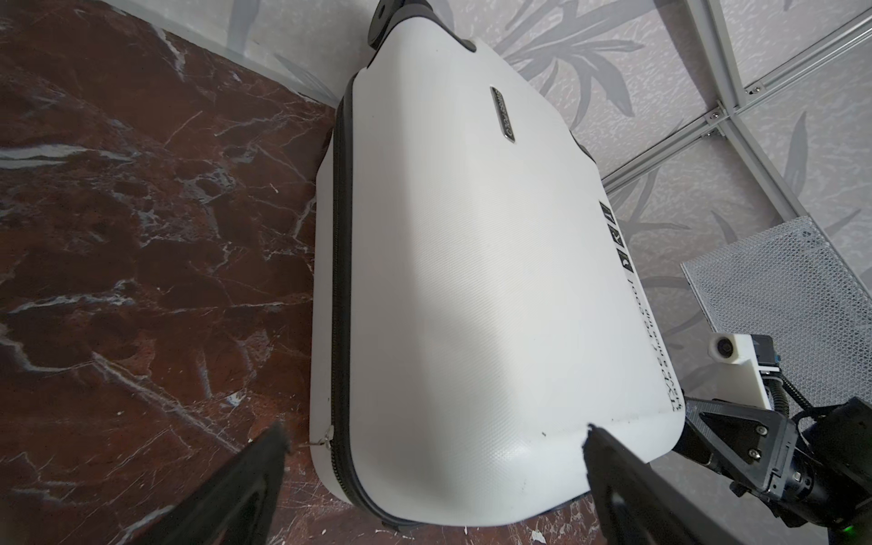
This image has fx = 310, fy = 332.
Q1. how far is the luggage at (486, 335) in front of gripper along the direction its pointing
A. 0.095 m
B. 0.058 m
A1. B. 0.058 m

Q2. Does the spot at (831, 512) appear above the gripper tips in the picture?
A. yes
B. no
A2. B. no

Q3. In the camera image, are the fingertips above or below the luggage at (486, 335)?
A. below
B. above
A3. A. below

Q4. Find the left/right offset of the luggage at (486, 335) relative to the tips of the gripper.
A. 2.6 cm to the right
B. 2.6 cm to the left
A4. A. 2.6 cm to the right

